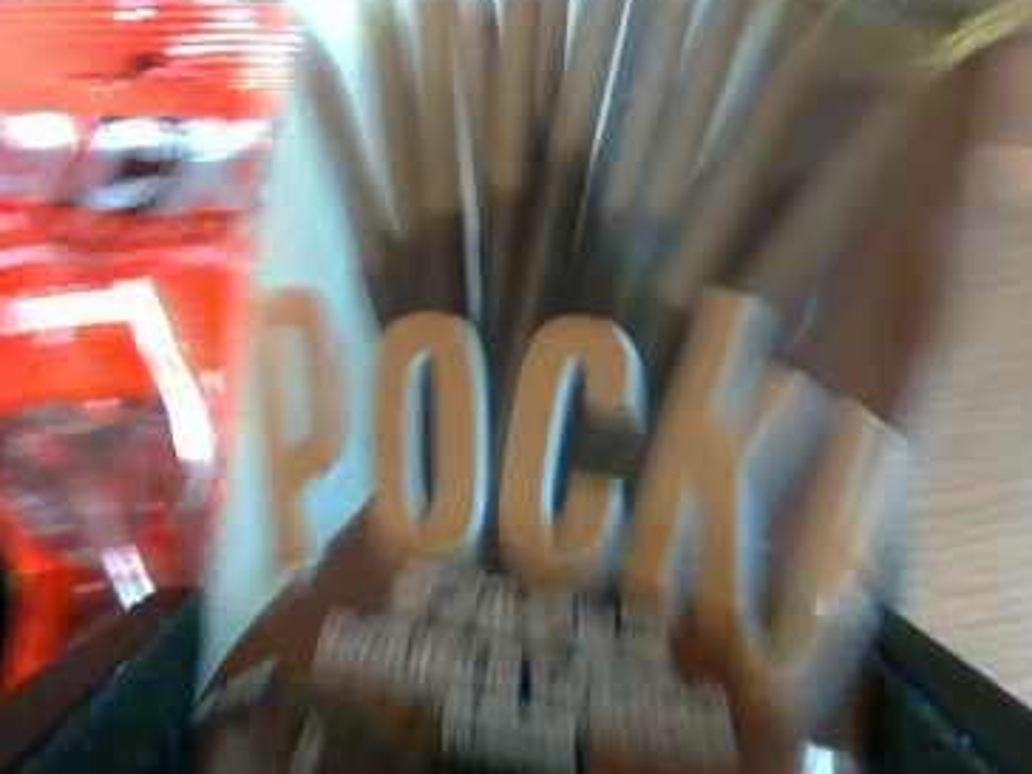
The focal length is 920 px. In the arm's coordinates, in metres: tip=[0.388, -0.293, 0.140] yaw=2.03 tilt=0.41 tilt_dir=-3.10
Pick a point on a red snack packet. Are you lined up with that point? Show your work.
Red snack packet: pixel (60, 109)
Going straight down, the gripper lands at: (404, 390)
Gap right in the picture ~ -0.064 m
Gap up in the picture ~ 0.062 m
Picture right, in the arm's axes = (cos(yaw), sin(yaw)) = (cos(2.03), sin(2.03)) = (-0.443, 0.896)
Picture up, in the arm's axes = (-sin(yaw), cos(yaw)) = (-0.896, -0.443)
Move = gap right * picture right + gap up * picture up = -0.064 * (-0.443, 0.896) + 0.062 * (-0.896, -0.443) = (-0.027, -0.085) m
Target = tip + move = (0.388, -0.293) + (-0.027, -0.085) = (0.361, -0.378) m
Distance to move = sqrt((-0.027)**2 + (-0.085)**2) = 0.089 m
Lined up (within 0.02 m)? 0.089 >= 0.02, so no
